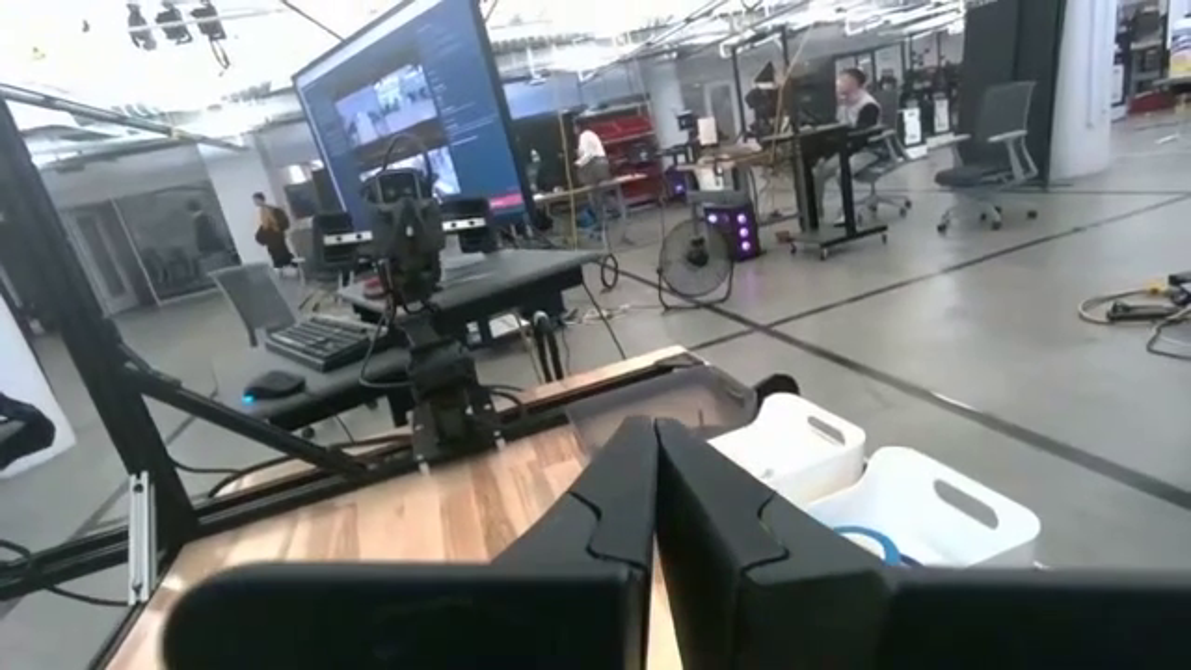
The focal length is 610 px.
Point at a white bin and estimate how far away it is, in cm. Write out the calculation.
Location: (957, 527)
Edge pixels: (858, 483), (1034, 555)
Apparent size = sqrt((1034 - 858)**2 + (555 - 483)**2) = 190 px
Real size ~ 13.8 cm
Distance from the camera = focal length * real size / apparent size = 610 * 13.8 / 190 = 44.3 cm
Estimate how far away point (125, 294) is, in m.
4.543
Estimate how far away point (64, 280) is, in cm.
65.4
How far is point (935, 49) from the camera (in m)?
5.193
